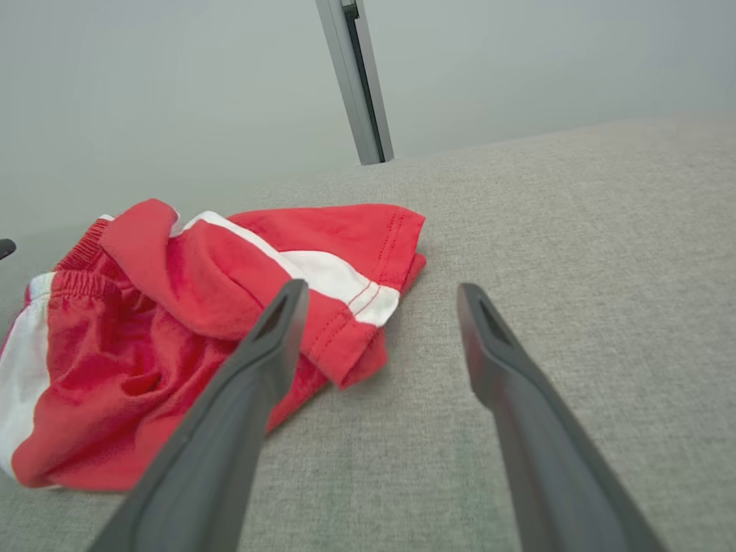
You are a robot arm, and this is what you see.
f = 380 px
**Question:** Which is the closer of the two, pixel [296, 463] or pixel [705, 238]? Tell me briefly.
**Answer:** Looking at pixel [296, 463] and pixel [705, 238], what sits nearer the lens is pixel [296, 463].

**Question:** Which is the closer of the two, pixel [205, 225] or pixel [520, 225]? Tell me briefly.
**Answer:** Looking at pixel [205, 225] and pixel [520, 225], what sits nearer the lens is pixel [205, 225].

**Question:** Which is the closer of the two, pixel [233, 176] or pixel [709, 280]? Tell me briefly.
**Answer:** Looking at pixel [233, 176] and pixel [709, 280], what sits nearer the lens is pixel [709, 280].

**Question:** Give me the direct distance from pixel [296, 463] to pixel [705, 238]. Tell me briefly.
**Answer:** Going straight from pixel [296, 463] to pixel [705, 238] covers 23.9 cm.

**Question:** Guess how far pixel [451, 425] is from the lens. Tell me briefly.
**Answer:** Pixel [451, 425] appears at a camera distance of 15.0 cm.

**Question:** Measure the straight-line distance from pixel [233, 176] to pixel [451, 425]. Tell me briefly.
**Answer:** The distance of pixel [233, 176] from pixel [451, 425] is about 70.3 cm.

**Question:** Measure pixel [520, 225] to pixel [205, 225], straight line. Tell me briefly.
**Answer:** Measured in 3D, the distance from pixel [520, 225] to pixel [205, 225] is 18.5 cm.

